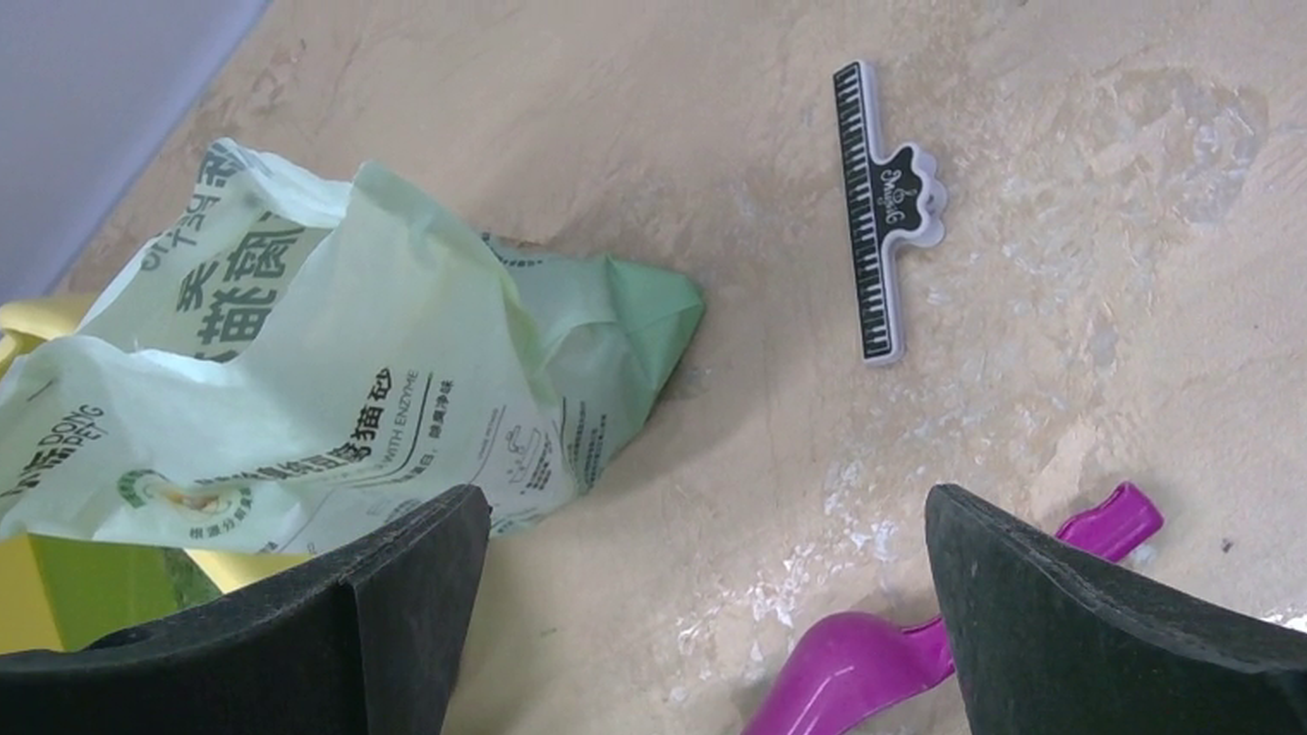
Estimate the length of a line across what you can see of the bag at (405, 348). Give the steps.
Real span: about 24.4 cm
Endpoints: (52, 341), (678, 355)
Span in the image = sqrt((678 - 52)^2 + (355 - 341)^2) = 626 px
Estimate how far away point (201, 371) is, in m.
0.202
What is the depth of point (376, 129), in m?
0.518
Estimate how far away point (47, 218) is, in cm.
66.9
